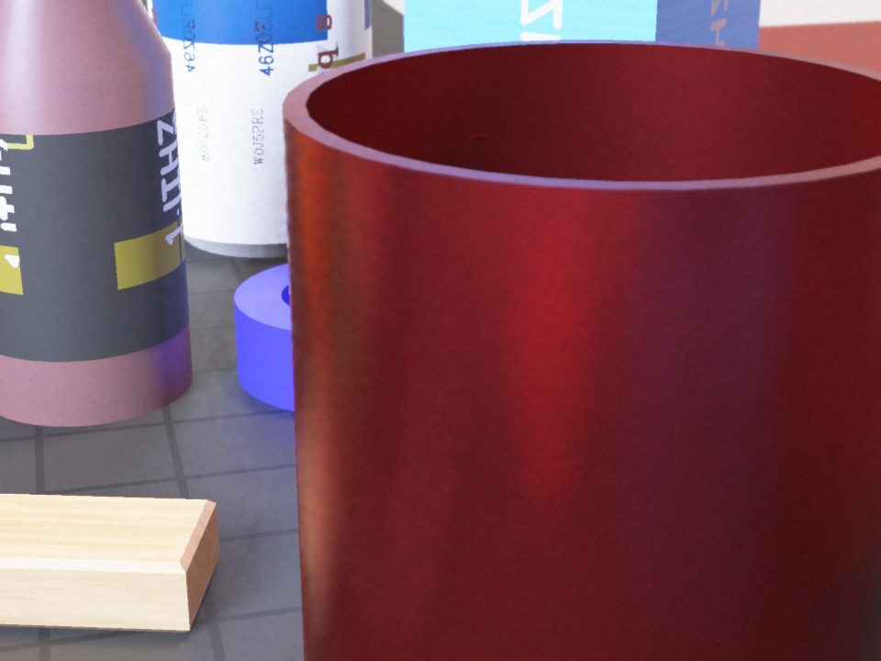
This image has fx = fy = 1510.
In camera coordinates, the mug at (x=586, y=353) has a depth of 16.6 cm.
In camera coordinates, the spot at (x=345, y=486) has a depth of 19.1 cm.
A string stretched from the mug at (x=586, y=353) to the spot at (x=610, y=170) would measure 8.4 cm.
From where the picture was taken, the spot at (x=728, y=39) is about 38.3 cm away.
